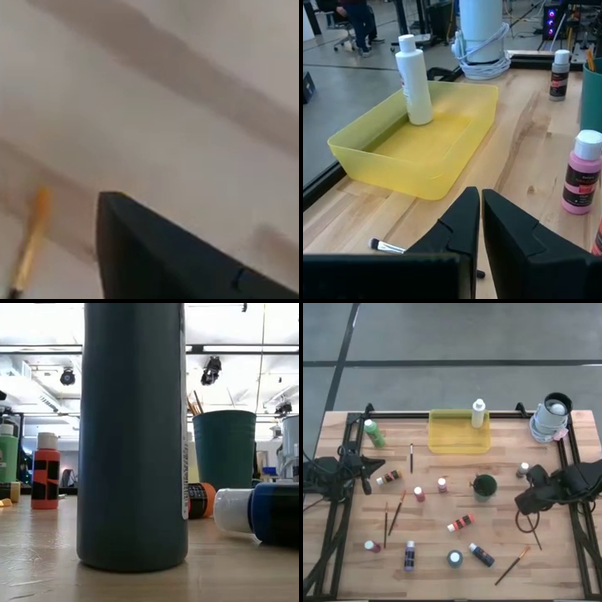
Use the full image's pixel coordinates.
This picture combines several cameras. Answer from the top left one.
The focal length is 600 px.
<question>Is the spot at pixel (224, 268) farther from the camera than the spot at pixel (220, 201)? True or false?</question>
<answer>false</answer>
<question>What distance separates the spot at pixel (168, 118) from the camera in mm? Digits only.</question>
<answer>254</answer>
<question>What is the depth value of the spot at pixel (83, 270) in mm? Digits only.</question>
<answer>252</answer>
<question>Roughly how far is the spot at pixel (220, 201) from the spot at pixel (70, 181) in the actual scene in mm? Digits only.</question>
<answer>61</answer>
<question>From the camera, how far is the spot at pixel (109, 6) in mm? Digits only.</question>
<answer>246</answer>
